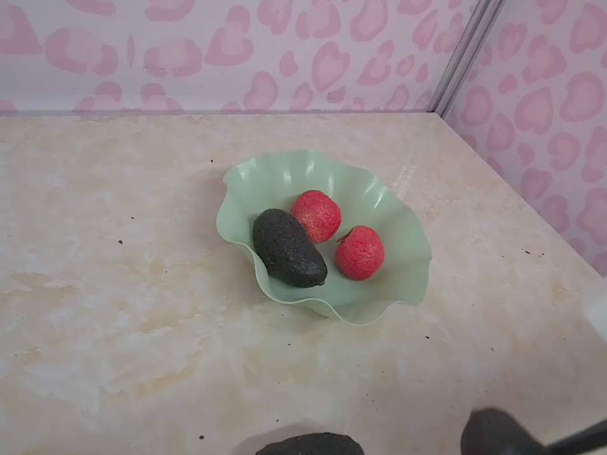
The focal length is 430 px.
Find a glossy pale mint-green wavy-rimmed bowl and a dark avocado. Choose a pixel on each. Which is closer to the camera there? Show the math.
Glossy pale mint-green wavy-rimmed bowl: pixel (272, 178), depth ≈ 47.7 cm
Dark avocado: pixel (285, 247), depth ≈ 42.1 cm
Comparison: 42.1 < 47.7
Answer: dark avocado
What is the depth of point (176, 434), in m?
0.323
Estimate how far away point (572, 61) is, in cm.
70.7
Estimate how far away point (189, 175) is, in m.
0.507
